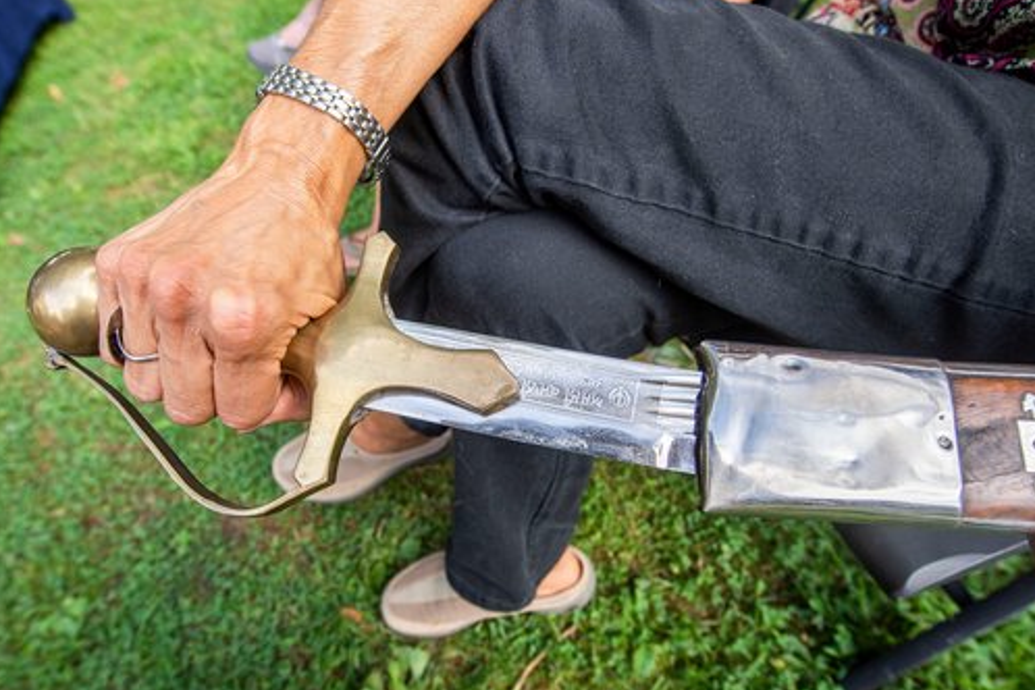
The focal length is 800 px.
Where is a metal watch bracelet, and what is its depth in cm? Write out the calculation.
Position in the image: (333, 109)
Edge pixels: (275, 67), (387, 154)
Apparent size = sqrt((387 - 275)^2 + (154 - 67)^2) = 142 px
Actual size: about 6.6 cm
Depth = focal length * actual size / apparent size = 800 * 6.6 / 142 = 37.2 cm
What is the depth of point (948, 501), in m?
0.301
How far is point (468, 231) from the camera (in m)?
0.422
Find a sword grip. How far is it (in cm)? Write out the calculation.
Position in the image: (312, 358)
Edge pixels: (38, 333), (516, 391)
Apparent size = sqrt((516 - 38)^2 + (391 - 333)^2) = 482 px
Actual size: about 20.5 cm
Depth = focal length * actual size / apparent size = 800 * 20.5 / 482 = 34.0 cm
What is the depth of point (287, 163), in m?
0.368
